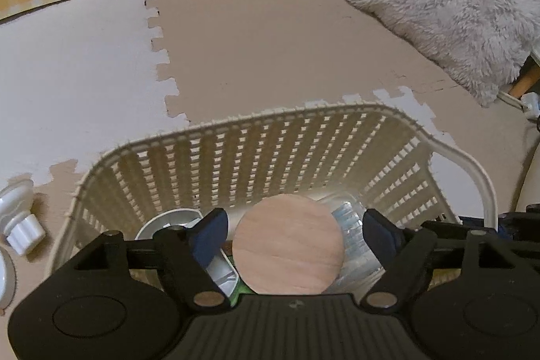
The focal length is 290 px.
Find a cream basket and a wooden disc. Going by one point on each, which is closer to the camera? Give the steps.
Cream basket: at (370, 151), depth ≈ 19.2 cm
Wooden disc: at (288, 243), depth ≈ 16.3 cm
Compare the depths: 16.3 < 19.2
Answer: wooden disc
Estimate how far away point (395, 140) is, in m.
0.18
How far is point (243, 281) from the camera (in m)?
0.15
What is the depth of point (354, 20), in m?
0.42
